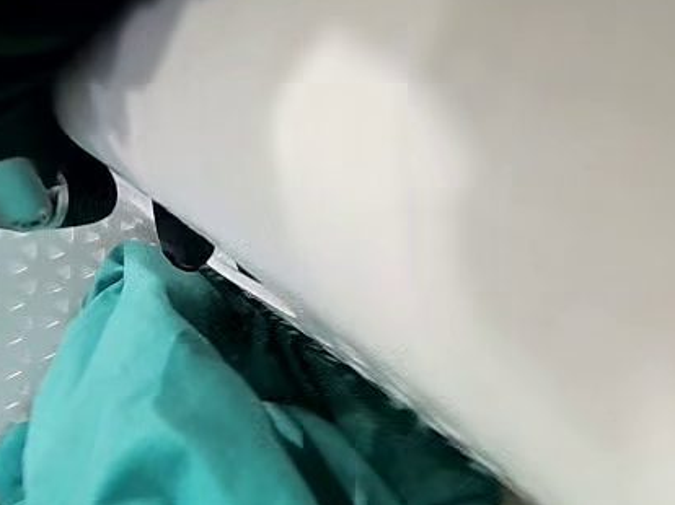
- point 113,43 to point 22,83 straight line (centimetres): 1.8
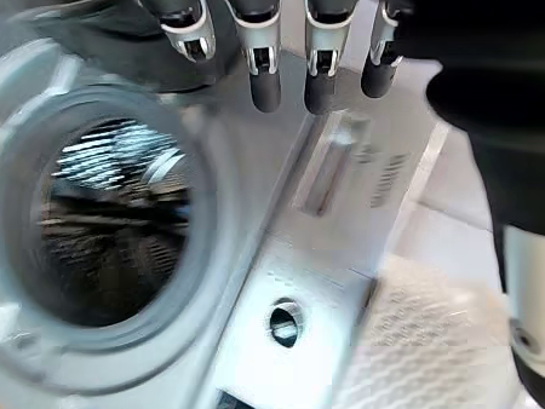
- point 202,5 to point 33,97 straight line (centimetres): 51.5
